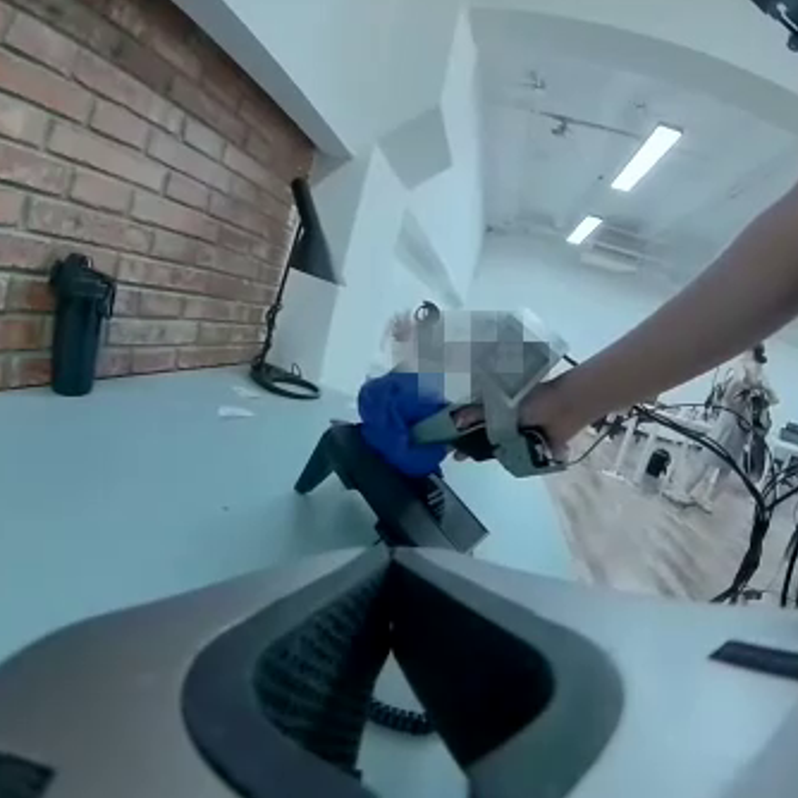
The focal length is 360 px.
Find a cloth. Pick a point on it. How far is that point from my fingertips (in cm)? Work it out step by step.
Where the fingertips would meet: pixel (415, 529), depth ≈ 11.0 cm
Cloth: pixel (393, 404), depth ≈ 40.7 cm
Ahead = object depth − fingertip depth = 40.7 − 11.0 = 29.7 cm
Right of the fingertips ≈ -0.5 cm
Down from the fingertips ≈ -0.6 cm
Total distance = √(ahead² + right² + down²) = √(29.7² + (-0.5)² + (-0.6)²) = 29.7 cm
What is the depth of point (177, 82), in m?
0.514
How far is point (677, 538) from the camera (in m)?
2.470
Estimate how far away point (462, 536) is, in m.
0.355
